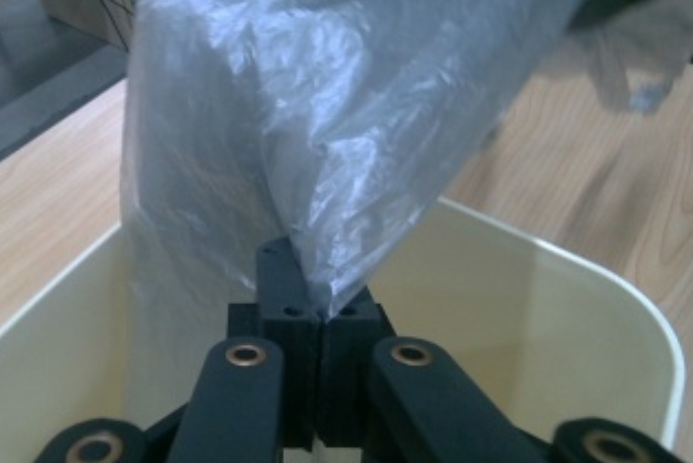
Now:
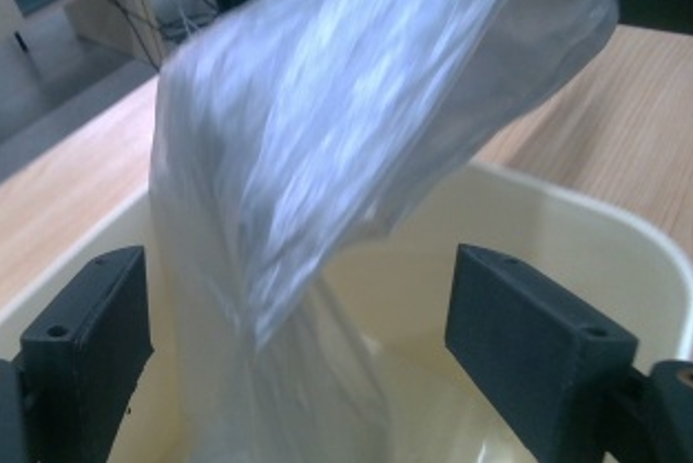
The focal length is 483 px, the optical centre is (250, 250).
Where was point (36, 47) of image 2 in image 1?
[5, 27]
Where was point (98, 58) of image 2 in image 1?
[71, 42]
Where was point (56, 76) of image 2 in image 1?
[27, 59]
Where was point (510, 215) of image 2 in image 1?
[498, 263]
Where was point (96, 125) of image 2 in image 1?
[68, 123]
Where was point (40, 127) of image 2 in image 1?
[10, 112]
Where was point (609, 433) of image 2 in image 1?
on the gripper
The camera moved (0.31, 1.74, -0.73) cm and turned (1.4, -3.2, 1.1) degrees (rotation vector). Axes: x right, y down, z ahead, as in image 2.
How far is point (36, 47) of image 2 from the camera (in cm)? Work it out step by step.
In image 1: (5, 27)
Lens distortion: small
Corrected for the turn = (5, 27) rotated by (-1.4, 3.2, -1.1) degrees = (36, 51)
Shift in y = 51 - 47 = 4 px, too small to triangulate
Depth ≈ 195.1 cm
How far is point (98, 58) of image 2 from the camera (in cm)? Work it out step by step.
In image 1: (71, 42)
Lens distortion: small
Corrected for the turn = (71, 42) rotated by (-1.4, 3.2, -1.1) degrees = (99, 63)
Shift in y = 63 - 58 = 5 px, too small to triangulate
Depth ≈ 180.2 cm
